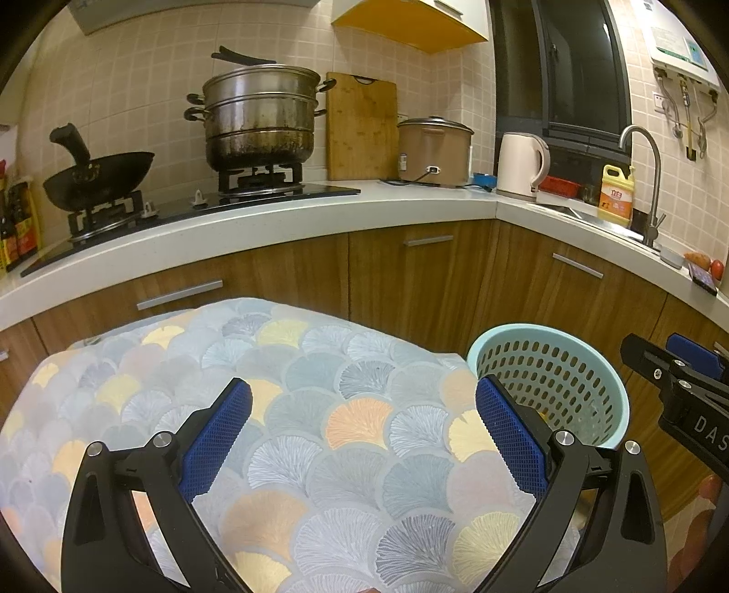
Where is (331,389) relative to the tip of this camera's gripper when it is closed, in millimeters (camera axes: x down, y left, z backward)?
(40, 27, -98)

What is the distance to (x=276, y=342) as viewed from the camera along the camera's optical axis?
27.6cm

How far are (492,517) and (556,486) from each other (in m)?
0.13

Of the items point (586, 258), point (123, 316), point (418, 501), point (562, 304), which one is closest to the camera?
point (418, 501)

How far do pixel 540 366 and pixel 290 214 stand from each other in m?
0.50

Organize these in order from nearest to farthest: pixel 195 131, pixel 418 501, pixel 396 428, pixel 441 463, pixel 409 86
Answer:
pixel 418 501, pixel 441 463, pixel 396 428, pixel 195 131, pixel 409 86

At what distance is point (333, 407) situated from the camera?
0.21m

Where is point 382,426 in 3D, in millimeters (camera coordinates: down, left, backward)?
(94, -14, -197)

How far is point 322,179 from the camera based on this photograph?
3.196ft

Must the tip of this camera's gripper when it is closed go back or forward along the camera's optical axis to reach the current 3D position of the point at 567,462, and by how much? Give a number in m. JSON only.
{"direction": "back", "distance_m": 0.081}

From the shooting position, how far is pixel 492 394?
0.301 ft

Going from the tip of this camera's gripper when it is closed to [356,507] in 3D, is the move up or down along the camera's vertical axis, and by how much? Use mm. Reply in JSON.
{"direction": "down", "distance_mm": 93}

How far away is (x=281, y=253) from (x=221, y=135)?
344 mm

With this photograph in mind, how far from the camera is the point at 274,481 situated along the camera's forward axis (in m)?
0.15

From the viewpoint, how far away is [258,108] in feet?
1.52

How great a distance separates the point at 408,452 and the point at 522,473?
0.13 m

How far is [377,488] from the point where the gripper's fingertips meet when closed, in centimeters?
8.9

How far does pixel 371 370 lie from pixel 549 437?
0.20 metres

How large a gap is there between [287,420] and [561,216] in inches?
28.22

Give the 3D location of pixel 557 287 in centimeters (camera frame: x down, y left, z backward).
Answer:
(-3.6, -48.4, -58.1)

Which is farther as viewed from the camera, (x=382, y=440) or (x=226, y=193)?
(x=226, y=193)

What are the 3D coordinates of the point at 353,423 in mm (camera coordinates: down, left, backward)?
(92, 8, -199)

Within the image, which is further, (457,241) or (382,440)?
(457,241)

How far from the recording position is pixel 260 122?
48.2 cm

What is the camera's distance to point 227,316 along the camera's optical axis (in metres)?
0.30

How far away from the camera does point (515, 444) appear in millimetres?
71
